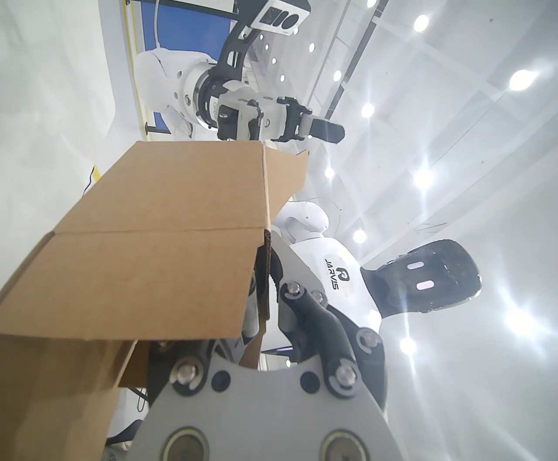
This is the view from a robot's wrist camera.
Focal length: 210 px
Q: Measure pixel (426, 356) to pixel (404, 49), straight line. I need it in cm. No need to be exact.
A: Best guess: 568 cm.
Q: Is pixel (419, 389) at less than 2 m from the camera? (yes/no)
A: No.
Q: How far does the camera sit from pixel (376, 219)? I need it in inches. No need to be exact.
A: Maybe 190 in.
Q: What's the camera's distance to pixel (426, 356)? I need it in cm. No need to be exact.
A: Depth: 347 cm.
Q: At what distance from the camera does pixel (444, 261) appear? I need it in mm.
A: I'd estimate 483 mm.
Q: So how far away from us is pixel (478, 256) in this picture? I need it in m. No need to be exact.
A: 3.22 m.
